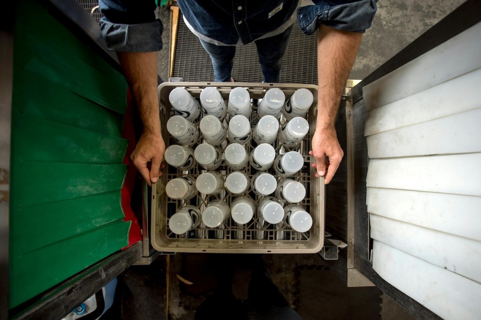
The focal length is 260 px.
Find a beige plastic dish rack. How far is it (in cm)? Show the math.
Position in the image: (230, 229)
Endpoints: (205, 82), (255, 252)
Span in the image = √((255 − 205)² + (252 − 82)²) = 177 px
True span ≈ 53.2 cm
Depth = focal length × true span / span in the image = 260 × 53.2 / 177 = 78.1 cm
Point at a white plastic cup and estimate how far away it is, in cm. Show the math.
Position in the image: (184, 103)
Endpoints: (172, 90), (197, 118)
Span in the image = √((197 − 172)² + (118 − 90)²) = 38 px
True span ≈ 10.5 cm
Depth = focal length × true span / span in the image = 260 × 10.5 / 38 = 71.8 cm
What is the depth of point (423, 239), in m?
0.56
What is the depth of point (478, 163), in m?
0.47
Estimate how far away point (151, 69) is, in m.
0.66
